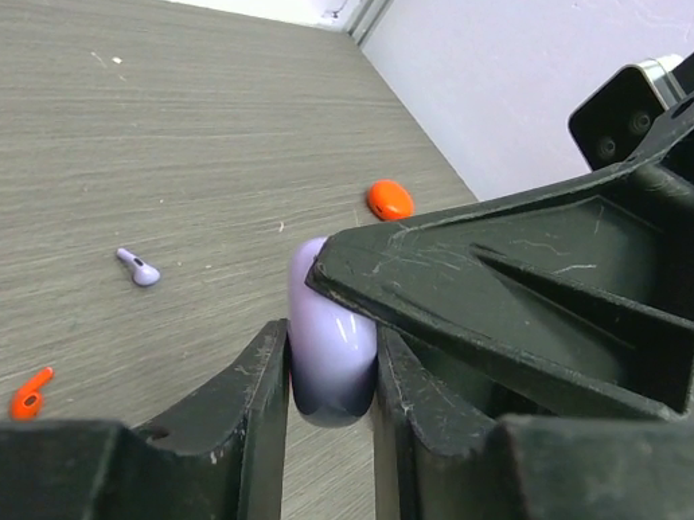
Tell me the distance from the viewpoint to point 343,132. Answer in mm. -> 605 millimetres, roughly.
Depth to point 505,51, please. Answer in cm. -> Estimated at 67.8 centimetres.
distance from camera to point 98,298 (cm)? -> About 32.1 centimetres.
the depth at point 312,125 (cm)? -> Depth: 57.6 centimetres.
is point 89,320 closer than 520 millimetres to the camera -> yep
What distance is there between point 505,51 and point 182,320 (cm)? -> Just about 54.7 centimetres.
